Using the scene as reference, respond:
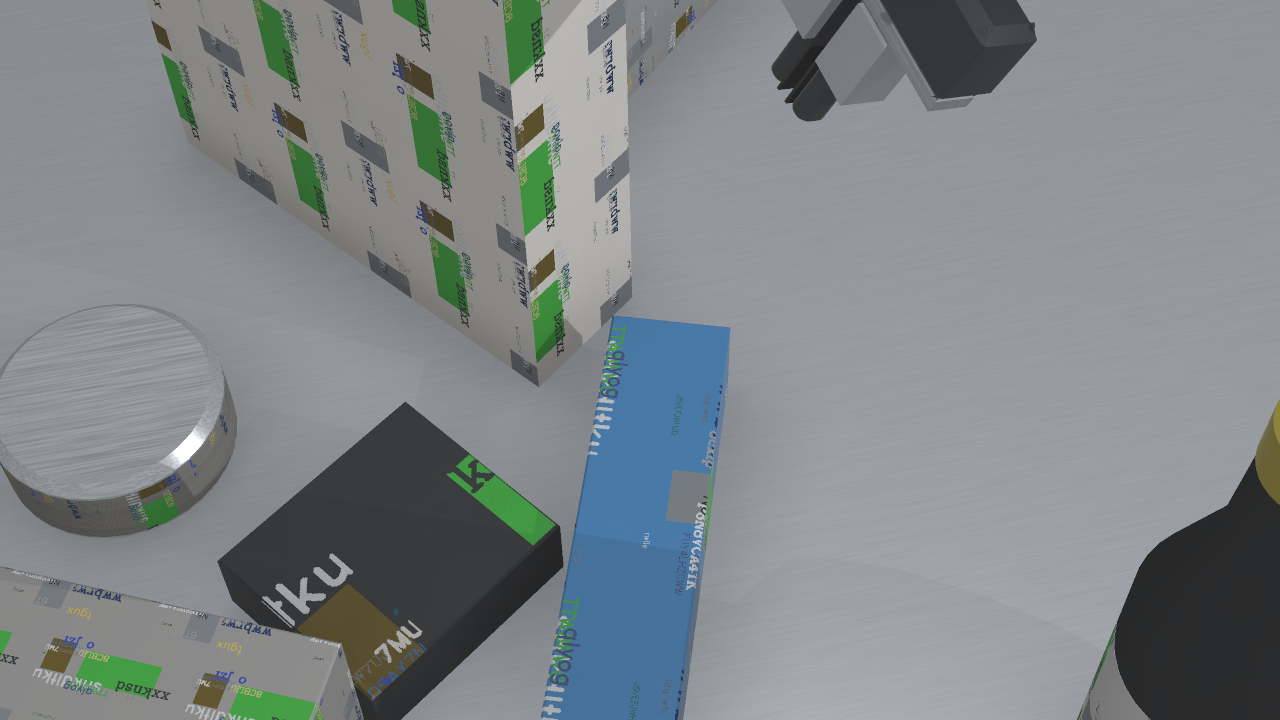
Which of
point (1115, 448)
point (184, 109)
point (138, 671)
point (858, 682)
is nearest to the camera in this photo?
point (138, 671)

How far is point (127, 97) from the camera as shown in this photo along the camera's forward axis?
0.830 meters

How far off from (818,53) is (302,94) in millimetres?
187

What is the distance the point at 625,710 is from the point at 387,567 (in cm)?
10.0

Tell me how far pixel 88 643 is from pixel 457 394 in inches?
7.29

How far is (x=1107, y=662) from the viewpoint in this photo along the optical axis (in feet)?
1.829

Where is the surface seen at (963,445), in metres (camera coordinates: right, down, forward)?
(0.120, 0.032, 0.724)

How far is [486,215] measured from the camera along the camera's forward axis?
0.674m

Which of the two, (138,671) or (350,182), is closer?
(138,671)

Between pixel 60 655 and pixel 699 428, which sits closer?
pixel 60 655

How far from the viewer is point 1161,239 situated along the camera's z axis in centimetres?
77.9

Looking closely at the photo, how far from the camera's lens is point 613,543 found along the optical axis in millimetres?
658

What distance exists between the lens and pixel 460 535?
670 millimetres

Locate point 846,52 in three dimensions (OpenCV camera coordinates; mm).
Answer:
(71, -105, 667)

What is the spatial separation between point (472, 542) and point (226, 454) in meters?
0.108

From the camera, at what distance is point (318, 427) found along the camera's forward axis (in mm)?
732

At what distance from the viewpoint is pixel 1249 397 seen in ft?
2.412
